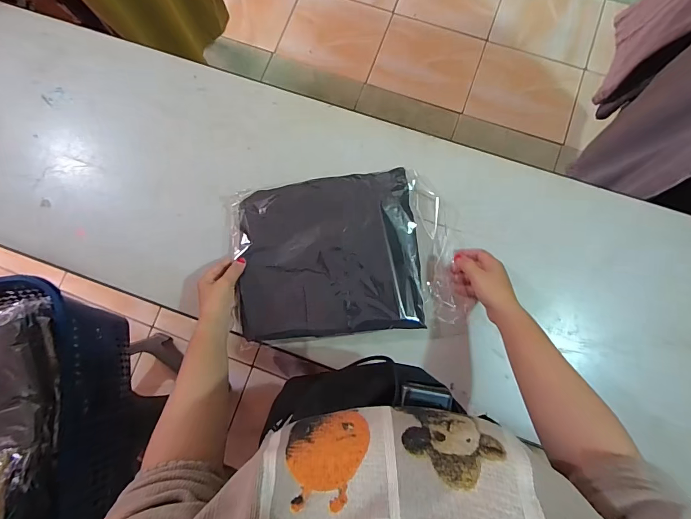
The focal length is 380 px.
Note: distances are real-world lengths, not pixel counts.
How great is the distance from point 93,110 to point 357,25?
1.175m

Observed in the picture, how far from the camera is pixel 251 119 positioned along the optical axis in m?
0.691

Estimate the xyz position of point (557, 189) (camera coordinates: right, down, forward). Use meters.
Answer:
(0.370, -0.122, 0.658)

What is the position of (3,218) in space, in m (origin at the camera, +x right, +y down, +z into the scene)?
(-0.690, -0.084, 0.759)

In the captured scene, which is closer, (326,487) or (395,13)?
(326,487)

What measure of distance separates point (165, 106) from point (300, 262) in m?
0.408

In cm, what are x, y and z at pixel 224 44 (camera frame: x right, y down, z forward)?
(-48.1, -85.2, 149.0)

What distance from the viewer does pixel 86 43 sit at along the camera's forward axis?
0.730 m

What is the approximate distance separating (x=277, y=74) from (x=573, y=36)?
120.5 cm

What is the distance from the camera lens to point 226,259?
0.628 m

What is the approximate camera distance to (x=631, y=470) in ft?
1.094

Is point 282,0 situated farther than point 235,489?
Yes

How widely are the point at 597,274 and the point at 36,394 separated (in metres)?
0.940

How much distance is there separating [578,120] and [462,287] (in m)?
1.180

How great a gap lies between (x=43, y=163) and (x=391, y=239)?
644 millimetres

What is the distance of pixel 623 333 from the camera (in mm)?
616

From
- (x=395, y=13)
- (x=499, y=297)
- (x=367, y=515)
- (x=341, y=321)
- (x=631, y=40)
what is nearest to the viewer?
(x=367, y=515)

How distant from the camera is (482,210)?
69.1 cm

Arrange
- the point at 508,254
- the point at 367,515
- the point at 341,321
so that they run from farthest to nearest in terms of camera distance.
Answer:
the point at 508,254 → the point at 341,321 → the point at 367,515

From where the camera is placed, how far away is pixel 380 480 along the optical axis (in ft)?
0.897

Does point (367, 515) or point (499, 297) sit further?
point (499, 297)

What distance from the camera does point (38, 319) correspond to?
629 millimetres

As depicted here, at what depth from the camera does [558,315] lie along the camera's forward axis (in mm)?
632
